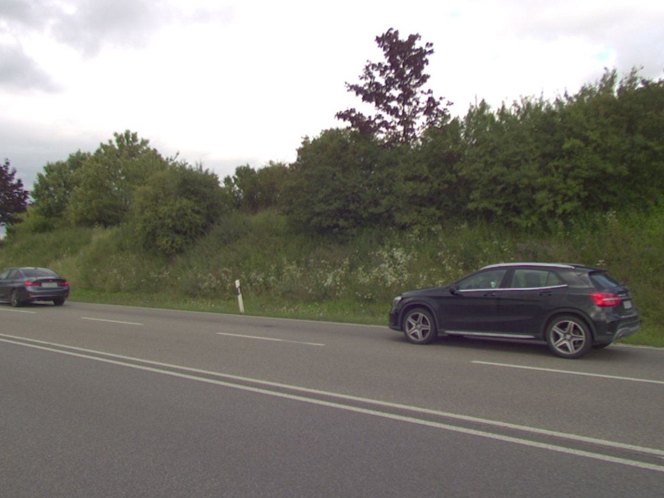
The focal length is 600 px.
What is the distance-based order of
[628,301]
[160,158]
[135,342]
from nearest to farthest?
[628,301], [135,342], [160,158]

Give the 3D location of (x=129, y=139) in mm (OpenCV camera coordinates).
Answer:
(-16046, -8441, 46245)

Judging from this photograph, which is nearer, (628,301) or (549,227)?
(628,301)

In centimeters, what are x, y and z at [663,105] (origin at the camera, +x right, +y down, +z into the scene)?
(937, -394, 1757)

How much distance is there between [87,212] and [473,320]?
41.5 metres

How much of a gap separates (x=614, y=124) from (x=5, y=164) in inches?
1916

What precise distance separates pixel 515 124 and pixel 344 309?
24.7 feet

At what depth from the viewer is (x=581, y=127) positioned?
714 inches

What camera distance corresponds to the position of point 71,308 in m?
21.9

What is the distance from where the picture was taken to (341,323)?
641 inches

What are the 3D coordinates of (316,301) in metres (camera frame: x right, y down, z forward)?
(-0.56, 1.71, 20.14)

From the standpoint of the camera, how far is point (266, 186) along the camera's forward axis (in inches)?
1338

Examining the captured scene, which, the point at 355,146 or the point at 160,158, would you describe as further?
the point at 160,158

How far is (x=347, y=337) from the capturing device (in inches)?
502

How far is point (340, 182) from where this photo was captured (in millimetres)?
22793

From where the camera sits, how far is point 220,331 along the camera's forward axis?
13.8 meters

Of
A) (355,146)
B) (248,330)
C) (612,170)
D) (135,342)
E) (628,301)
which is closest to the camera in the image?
(628,301)

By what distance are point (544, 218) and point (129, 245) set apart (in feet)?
74.7

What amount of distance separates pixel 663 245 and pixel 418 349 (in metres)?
9.04

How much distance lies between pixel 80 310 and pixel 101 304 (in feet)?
12.3

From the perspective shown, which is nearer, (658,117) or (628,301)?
(628,301)

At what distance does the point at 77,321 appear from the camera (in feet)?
53.0

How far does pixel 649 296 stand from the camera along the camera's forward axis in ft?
31.5
